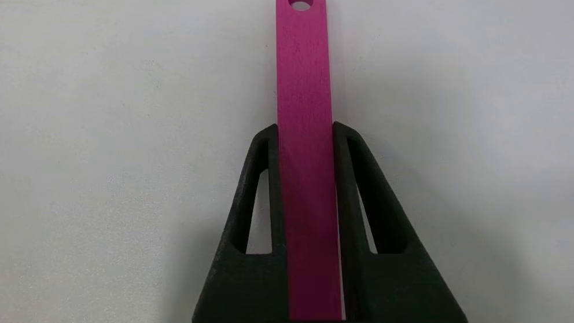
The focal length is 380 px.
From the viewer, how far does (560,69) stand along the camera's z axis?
0.415 feet

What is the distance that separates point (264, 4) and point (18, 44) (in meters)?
0.090

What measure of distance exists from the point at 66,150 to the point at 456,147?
0.128 metres

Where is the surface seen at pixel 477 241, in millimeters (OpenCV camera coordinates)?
(57, 24, 115)

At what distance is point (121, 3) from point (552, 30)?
152 millimetres

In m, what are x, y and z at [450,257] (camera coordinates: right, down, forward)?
(0.049, 0.029, 0.114)

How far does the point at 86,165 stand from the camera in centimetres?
12.2

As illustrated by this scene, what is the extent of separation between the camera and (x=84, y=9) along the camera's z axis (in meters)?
0.134

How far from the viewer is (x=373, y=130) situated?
12.3 centimetres

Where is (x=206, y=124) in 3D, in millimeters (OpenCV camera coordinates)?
(-27, -12, 124)

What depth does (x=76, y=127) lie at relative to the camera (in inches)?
4.90

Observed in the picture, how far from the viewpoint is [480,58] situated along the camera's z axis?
128 mm

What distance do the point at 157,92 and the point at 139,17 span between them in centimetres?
3.1

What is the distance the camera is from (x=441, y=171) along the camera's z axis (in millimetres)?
120

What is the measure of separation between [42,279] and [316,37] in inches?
4.58

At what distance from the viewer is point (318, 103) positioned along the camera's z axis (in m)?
0.122

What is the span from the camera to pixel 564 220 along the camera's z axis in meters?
0.116

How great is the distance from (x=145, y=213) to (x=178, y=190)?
0.041ft
